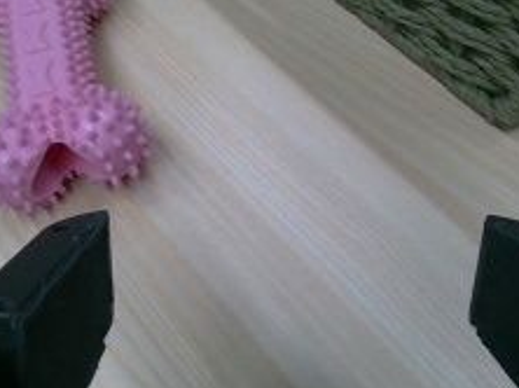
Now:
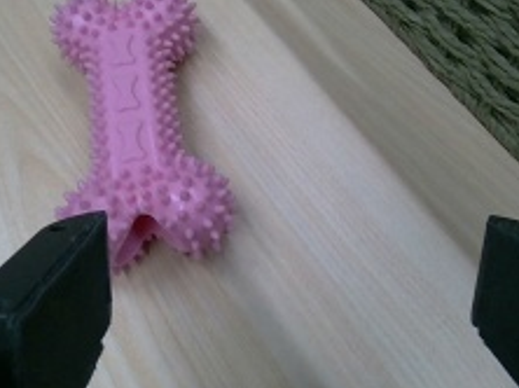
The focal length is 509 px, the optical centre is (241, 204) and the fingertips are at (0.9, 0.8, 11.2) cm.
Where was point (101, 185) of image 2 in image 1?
[12, 120]
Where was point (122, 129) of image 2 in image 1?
[32, 69]
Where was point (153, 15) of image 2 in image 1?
out of view
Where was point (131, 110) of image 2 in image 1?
[40, 51]
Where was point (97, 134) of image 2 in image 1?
[8, 77]
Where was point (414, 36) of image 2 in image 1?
out of view
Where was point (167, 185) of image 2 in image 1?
[76, 111]
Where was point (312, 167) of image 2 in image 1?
[229, 98]
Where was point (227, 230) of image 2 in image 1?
[144, 156]
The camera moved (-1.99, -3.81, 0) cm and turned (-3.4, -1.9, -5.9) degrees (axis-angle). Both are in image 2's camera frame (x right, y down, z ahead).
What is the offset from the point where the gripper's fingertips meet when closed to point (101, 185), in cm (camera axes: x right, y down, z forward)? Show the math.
Match in image 1: (12, 120)
Lens distortion: small
Corrected for the turn = (12, 120) rotated by (3.4, 1.9, 5.9) degrees = (41, 68)
Disparity in y = 68 - 185 = -117 px
Pixels from centre = 68 - 204 = -136 px
Depth = (focal length * move down - pixels from centre * move ahead) / disparity = (509 * (-3.81) - (-136) * 0) / (-117) = (-1939.29 - 0) / (-117) = -1939.29 / (-117) = 16.6 cm
Right of the camera = (x - centre x) * depth / focal length = (101 - 241) * 16.6 / 509 = -4.6 cm
Down from the camera = (y - centre y) * depth / focal length = (185 - 204) * 16.6 / 509 = -0.6 cm
From the fingertips = (right, down, depth) - fingertips = (-4.6, -0.6, 16.6) - (0.9, 0.8, 11.2) = (-5.5, -1.4, 5.4) cm
Between the fingers? no
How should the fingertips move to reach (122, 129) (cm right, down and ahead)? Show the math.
Match in image 1: (32, 69)
Lens distortion: small
Corrected for the turn = (32, 69) rotated by (3.4, 1.9, 5.9) degrees = (64, 18)
Disparity in y = 18 - 129 = -111 px
Pixels from centre = 18 - 204 = -186 px
Depth = (focal length * move down - pixels from centre * move ahead) / disparity = (509 * (-3.81) - (-186) * 0) / (-111) = (-1939.29 - 0) / (-111) = -1939.29 / (-111) = 17.5 cm
Right of the camera = (x - centre x) * depth / focal length = (122 - 241) * 17.5 / 509 = -4.1 cm
Down from the camera = (y - centre y) * depth / focal length = (129 - 204) * 17.5 / 509 = -2.6 cm
From the fingertips = (right, down, depth) - fingertips = (-4.1, -2.6, 17.5) - (0.9, 0.8, 11.2) = (-5.0, -3.4, 6.3) cm
Between the fingers? no
